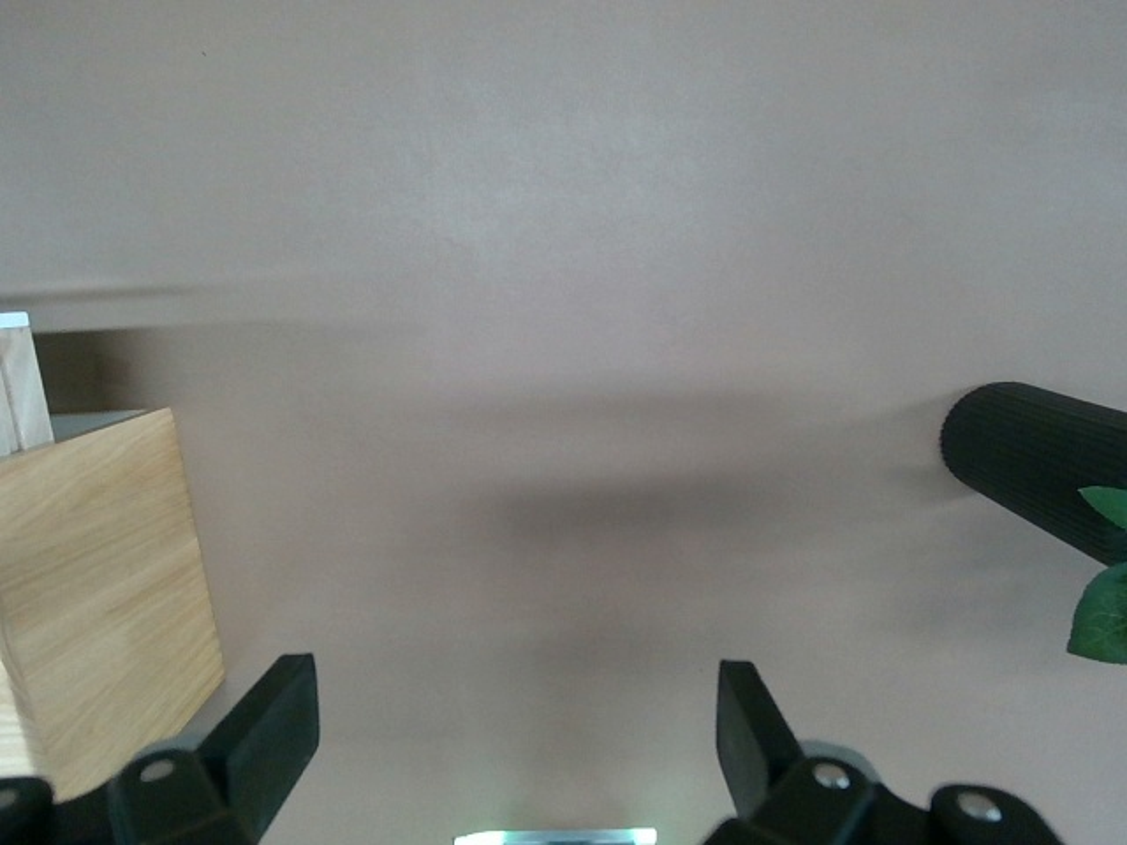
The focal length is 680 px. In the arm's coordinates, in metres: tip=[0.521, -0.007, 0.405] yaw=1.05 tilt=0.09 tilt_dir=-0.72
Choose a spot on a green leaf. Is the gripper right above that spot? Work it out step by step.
Green leaf: at (1097, 638)
Going straight down, the gripper lands at: (558, 400)
Error right in the image ≈ 0.269 m
Error up in the image ≈ -0.082 m
Image right, in the arm's axes = (cos(yaw), sin(yaw)) = (cos(1.05), sin(1.05)) = (0.498, 0.867)
Image up, in the arm's axes = (-sin(yaw), cos(yaw)) = (-0.867, 0.498)
Move = error right · image right + error up · image up = 0.269 · (0.498, 0.867) + (-0.082) · (-0.867, 0.498) = (0.205, 0.192) m
New position = tip + move = (0.521, -0.007) + (0.205, 0.192) = (0.726, 0.185) m
Length of the move = √(0.205² + 0.192²) = 0.281 m
Lined up (within 0.02 m)? 0.281 ≥ 0.02, so no
